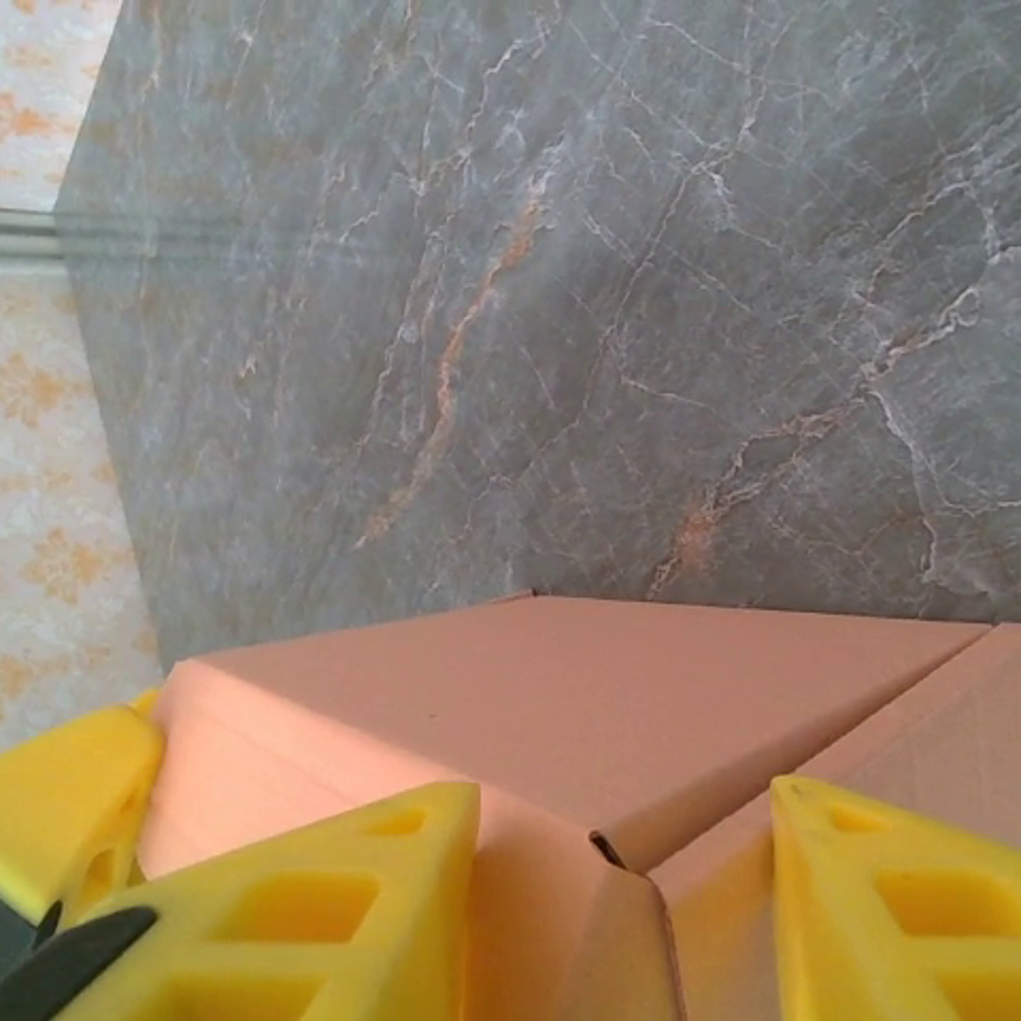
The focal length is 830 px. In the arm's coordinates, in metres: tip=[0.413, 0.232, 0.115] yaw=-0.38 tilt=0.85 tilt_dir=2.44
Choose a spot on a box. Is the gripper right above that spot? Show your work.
Box: at (575, 713)
Spot straight below the gripper: (628, 816)
Error right in the picture ≈ -0.026 m
Error up in the picture ≈ -0.002 m
Picture right, in the arm's axes = (cos(yaw), sin(yaw)) = (cos(-0.38), sin(-0.38)) = (0.929, -0.371)
Picture up, in the arm's axes = (-sin(yaw), cos(yaw)) = (0.371, 0.929)
Move = error right × picture right + error up × picture up = -0.026 × (0.929, -0.371) + (-0.002) × (0.371, 0.929) = (-0.025, 0.008) m
New position = tip + move = (0.413, 0.232) + (-0.025, 0.008) = (0.388, 0.240) m
Length of the move = √((-0.025)² + 0.008²) = 0.026 m
Lined up (within 0.02 m)? 0.026 ≥ 0.02, so no
